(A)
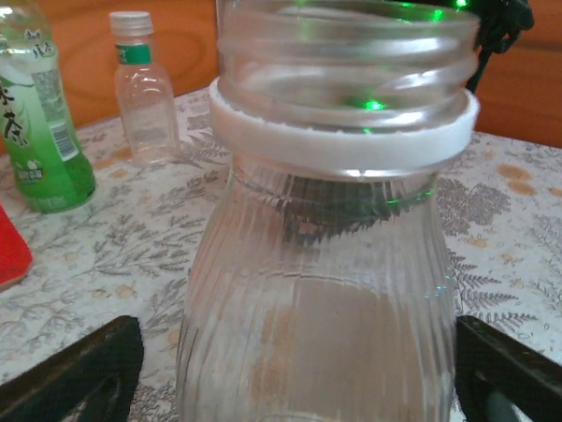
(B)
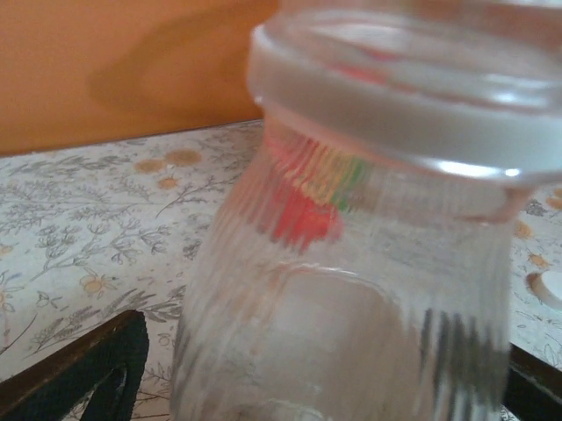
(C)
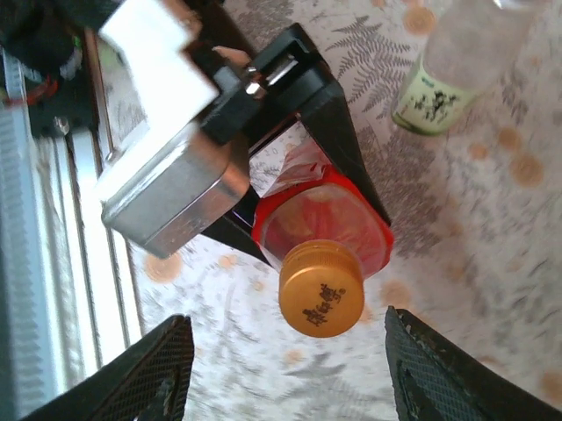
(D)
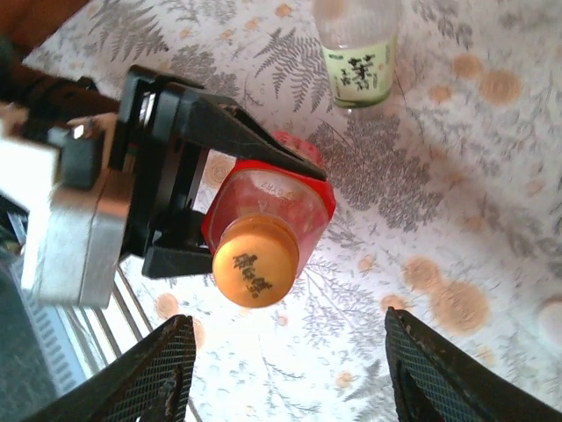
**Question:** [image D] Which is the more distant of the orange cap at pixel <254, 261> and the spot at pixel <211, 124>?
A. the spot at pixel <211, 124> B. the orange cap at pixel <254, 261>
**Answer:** A. the spot at pixel <211, 124>

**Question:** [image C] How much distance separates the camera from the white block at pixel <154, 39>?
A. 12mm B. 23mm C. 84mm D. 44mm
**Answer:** C. 84mm

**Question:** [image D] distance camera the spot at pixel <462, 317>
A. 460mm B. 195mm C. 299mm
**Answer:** C. 299mm

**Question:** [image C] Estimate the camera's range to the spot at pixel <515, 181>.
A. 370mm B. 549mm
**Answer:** A. 370mm

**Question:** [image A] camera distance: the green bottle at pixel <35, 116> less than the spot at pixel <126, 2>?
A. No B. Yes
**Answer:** B. Yes

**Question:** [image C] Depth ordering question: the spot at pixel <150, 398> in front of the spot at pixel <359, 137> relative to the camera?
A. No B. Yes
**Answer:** B. Yes

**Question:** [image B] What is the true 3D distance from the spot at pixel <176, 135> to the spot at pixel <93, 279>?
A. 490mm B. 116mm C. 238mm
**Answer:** C. 238mm

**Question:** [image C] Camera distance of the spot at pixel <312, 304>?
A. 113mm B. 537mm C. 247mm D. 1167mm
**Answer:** A. 113mm

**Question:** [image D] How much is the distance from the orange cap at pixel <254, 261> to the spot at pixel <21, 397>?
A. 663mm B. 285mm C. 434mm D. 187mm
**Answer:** C. 434mm

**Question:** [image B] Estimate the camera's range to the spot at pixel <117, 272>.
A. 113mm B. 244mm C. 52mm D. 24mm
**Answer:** B. 244mm

